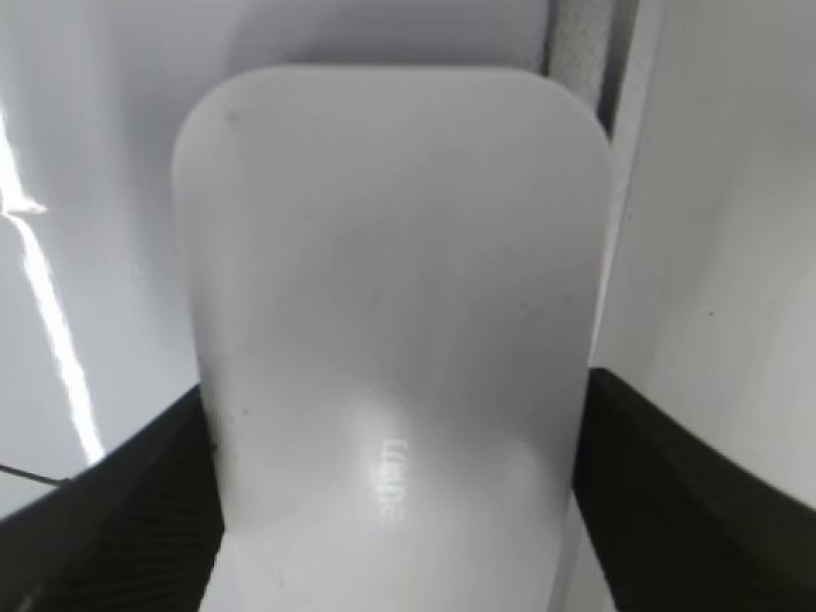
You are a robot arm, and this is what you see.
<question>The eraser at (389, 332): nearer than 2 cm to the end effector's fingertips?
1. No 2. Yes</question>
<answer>1</answer>
